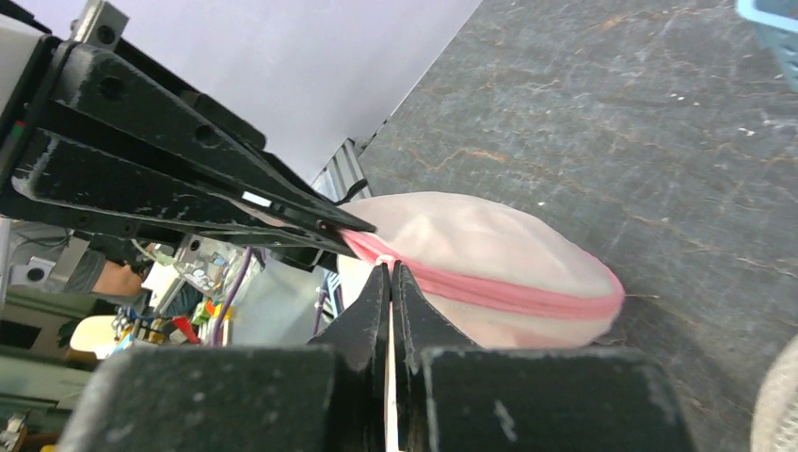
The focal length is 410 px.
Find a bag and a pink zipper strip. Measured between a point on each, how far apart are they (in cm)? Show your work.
Bag: pixel (527, 294), depth ≈ 17.4 cm
Pink zipper strip: pixel (491, 294), depth ≈ 17.0 cm
Offset across the image ≈ 1.6 cm
Depth offset = 17.4 − 17.0 = 0.4 cm
Total distance = √(offset across the image² + depth offset²) = √(1.6² + 0.4²) = 1.6 cm
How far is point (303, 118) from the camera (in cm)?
73.3
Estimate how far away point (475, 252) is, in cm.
17.7
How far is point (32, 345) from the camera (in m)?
4.34
